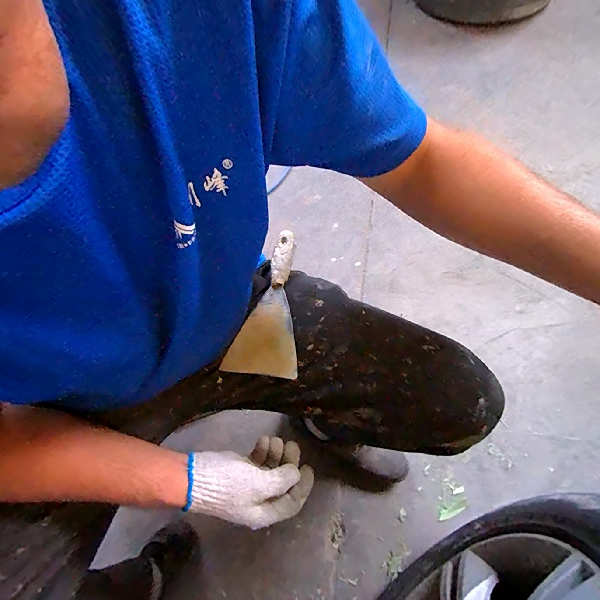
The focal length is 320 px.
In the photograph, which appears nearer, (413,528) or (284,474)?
(284,474)

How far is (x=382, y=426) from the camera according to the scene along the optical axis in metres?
0.329

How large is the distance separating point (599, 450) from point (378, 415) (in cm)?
71.6

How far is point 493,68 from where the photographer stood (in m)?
1.356

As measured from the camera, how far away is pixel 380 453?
2.185ft

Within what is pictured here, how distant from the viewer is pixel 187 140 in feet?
0.651

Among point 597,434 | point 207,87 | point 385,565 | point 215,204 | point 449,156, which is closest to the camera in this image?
point 207,87

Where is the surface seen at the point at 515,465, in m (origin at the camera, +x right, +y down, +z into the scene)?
(0.469, 0.360, 0.687)

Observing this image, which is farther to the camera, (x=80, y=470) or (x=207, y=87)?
(x=80, y=470)

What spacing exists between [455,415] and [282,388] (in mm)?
196

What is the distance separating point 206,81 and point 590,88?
1756 mm

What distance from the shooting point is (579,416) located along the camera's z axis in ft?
2.380

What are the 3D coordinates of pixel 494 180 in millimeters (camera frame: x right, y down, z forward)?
(159, -98, 258)

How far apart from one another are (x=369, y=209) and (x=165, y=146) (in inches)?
36.19

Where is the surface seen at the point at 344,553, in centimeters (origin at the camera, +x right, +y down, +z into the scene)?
(9.1, 51.4, 64.0)

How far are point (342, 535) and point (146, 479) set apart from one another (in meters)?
0.512

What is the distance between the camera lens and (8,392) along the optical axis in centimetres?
33.8

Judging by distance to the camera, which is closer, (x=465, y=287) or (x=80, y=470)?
(x=80, y=470)

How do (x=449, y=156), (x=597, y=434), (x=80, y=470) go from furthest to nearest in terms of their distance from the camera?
(x=597, y=434), (x=80, y=470), (x=449, y=156)

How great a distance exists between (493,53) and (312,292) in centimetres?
162.4

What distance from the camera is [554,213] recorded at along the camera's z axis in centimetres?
23.6

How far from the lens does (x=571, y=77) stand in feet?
4.252

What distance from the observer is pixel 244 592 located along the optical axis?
645 mm
